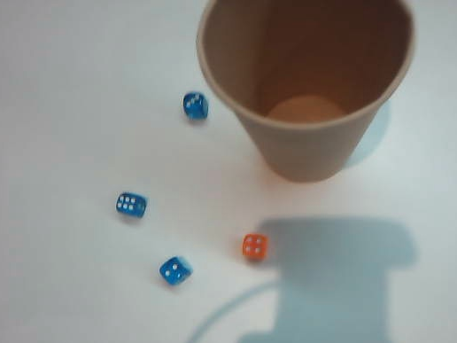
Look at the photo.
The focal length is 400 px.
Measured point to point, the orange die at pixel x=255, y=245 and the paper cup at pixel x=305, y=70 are 9 cm apart.
